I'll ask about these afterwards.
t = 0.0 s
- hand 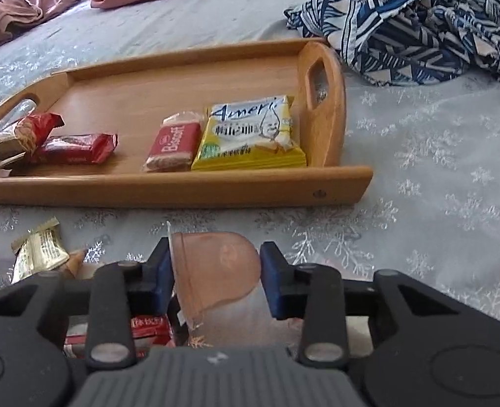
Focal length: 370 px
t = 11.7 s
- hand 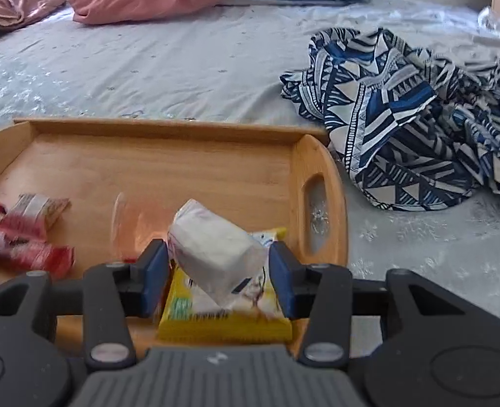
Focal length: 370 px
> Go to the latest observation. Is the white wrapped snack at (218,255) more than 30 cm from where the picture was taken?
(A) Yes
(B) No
B
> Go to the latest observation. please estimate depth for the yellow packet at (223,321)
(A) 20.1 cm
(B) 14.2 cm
A
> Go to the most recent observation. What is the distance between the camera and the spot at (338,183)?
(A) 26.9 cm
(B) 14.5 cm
A
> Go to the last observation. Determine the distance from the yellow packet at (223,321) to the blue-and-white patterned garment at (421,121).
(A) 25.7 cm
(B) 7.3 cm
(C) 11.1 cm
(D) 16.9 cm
A
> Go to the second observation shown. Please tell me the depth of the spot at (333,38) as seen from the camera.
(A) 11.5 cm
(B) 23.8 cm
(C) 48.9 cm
C
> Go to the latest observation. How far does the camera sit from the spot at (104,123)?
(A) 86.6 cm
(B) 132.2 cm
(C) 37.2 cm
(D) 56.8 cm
C
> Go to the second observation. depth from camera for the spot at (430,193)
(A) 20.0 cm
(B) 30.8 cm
B
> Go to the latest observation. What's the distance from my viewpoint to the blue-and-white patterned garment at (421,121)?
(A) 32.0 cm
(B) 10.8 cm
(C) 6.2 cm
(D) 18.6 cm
A
